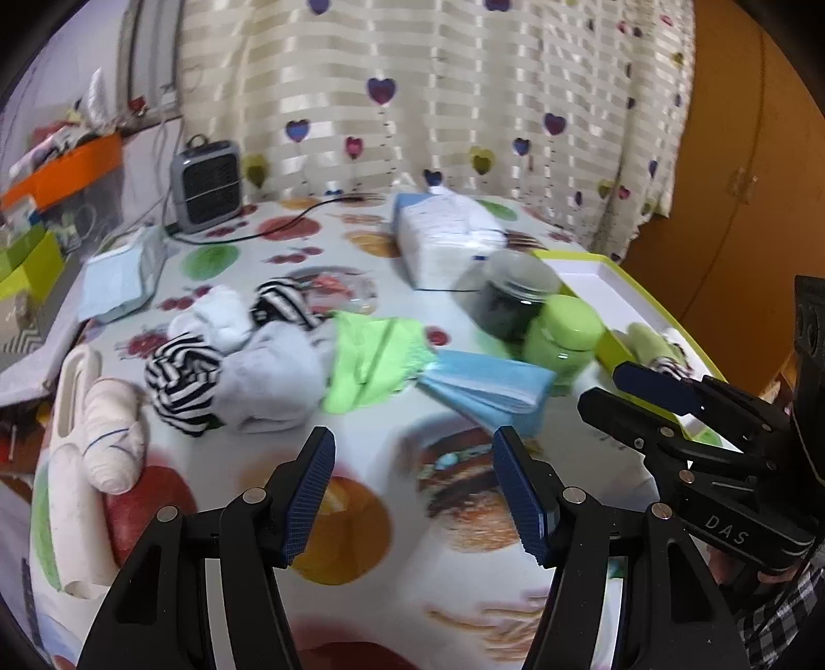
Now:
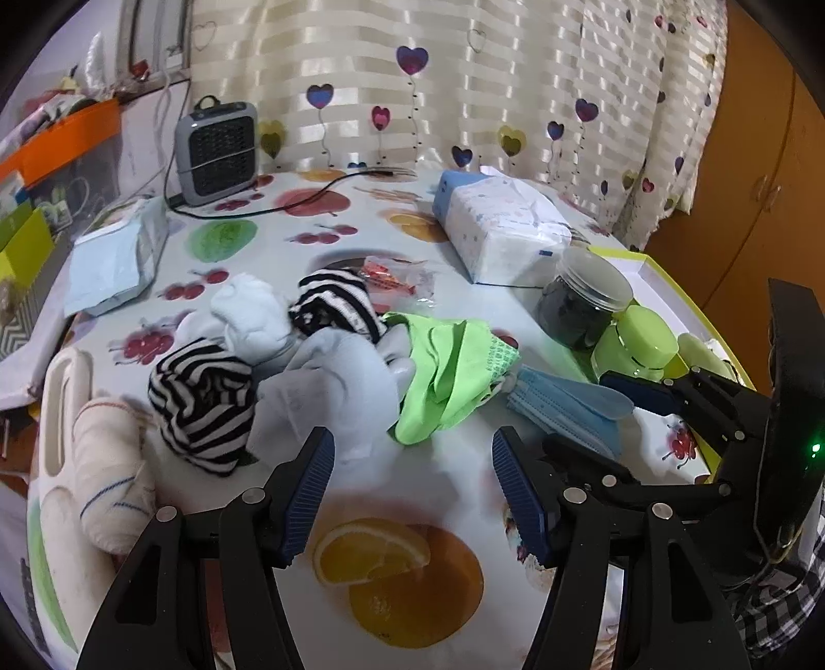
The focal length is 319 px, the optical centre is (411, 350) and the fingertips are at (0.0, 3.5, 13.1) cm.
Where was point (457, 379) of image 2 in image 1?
[380, 364]
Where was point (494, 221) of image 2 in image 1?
[427, 233]
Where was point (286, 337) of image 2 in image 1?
[250, 332]
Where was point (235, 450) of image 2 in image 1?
[206, 414]
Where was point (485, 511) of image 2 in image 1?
[402, 473]
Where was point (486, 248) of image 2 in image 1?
[422, 257]
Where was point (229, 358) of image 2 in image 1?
[206, 347]
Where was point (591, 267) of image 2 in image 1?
[517, 265]
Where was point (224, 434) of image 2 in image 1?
[199, 403]
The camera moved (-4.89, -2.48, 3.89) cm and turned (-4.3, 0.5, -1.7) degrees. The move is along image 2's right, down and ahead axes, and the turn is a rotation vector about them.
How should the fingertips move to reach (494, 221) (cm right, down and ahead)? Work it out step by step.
In image 1: (427, 233)
Lens distortion: too large to triangulate
Depth by eye ≈ 22.9 cm
Right of the camera ≈ 6.5 cm
Down from the camera ≈ -10.1 cm
From the fingertips = (right, down, depth) - fingertips = (6.5, -10.1, 22.9) - (0.0, 3.5, 13.1) = (6.5, -13.6, 9.8) cm
Between the fingers? no
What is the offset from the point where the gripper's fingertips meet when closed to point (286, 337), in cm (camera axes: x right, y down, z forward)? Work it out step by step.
In image 1: (250, 332)
Lens distortion: too large to triangulate
Depth by eye ≈ 16.6 cm
Right of the camera ≈ -6.9 cm
Down from the camera ≈ -0.7 cm
From the fingertips = (right, down, depth) - fingertips = (-6.9, -0.7, 16.6) - (0.0, 3.5, 13.1) = (-6.9, -4.2, 3.5) cm
Between the fingers? no
